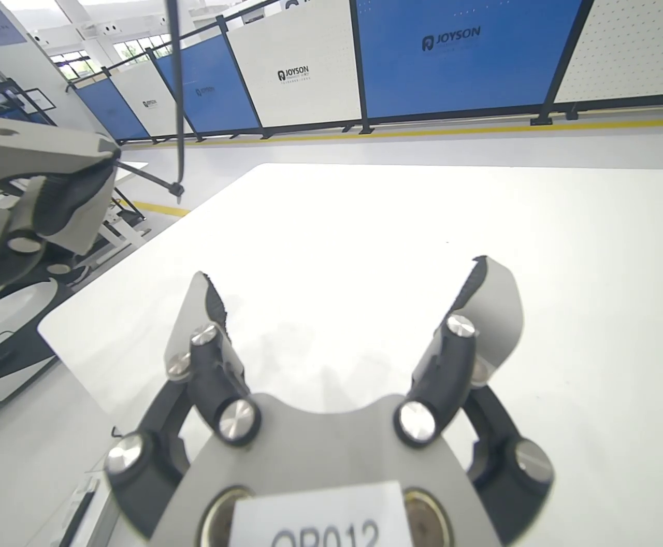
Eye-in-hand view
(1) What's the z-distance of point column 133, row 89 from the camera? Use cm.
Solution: 263 centimeters.
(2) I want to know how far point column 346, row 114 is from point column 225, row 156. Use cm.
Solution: 128 centimeters.
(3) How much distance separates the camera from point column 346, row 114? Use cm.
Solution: 209 centimeters.
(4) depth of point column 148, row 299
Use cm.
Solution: 36 centimeters.
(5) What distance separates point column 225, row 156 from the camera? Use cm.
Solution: 233 centimeters.
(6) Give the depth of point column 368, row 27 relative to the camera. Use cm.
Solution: 163 centimeters.
